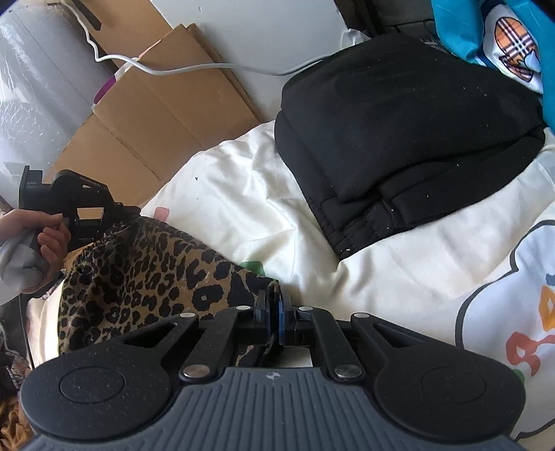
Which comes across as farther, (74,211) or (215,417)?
(74,211)

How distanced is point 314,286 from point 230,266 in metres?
0.065

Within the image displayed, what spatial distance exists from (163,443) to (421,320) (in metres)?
0.130

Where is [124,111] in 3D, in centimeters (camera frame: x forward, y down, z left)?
(34.5, -21.1, 25.5)

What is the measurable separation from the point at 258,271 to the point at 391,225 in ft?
0.344

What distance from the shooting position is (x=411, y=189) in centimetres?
15.0

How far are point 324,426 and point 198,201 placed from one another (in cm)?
31.4

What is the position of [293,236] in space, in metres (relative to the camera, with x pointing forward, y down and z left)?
(0.190, 0.000, -0.014)

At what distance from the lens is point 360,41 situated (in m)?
0.305

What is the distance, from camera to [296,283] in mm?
166

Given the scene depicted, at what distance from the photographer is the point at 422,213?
0.483ft

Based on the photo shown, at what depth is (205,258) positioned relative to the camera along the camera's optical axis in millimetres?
216

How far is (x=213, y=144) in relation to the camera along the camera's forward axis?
0.417 meters

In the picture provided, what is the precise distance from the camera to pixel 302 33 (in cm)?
29.4

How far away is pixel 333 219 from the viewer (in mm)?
187

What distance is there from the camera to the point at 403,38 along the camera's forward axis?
0.249 m

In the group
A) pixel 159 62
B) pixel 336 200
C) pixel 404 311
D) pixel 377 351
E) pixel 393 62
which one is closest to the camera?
pixel 377 351

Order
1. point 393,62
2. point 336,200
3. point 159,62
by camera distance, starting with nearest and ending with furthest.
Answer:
1. point 336,200
2. point 393,62
3. point 159,62

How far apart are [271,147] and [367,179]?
168mm

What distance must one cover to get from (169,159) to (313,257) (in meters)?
0.372

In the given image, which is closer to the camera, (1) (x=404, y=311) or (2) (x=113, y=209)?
(1) (x=404, y=311)

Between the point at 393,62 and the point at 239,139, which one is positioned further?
the point at 239,139

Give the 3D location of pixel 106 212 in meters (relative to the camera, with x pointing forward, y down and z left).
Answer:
(0.301, -0.033, 0.233)
